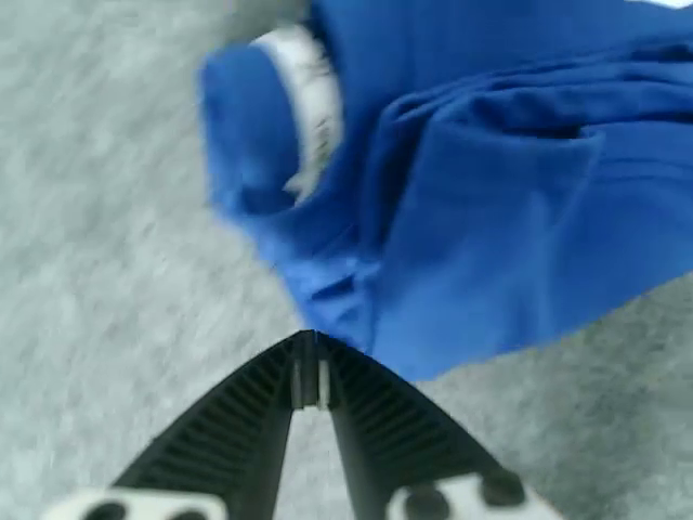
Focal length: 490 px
Measured from the camera, the blue shirt at (x=476, y=217) is 14 centimetres away.
Of the pair the spot at pixel (x=324, y=443) and the spot at pixel (x=584, y=53), the one farther out is the spot at pixel (x=324, y=443).
The camera sees the spot at pixel (x=24, y=324) at a depth of 17 centimetres.
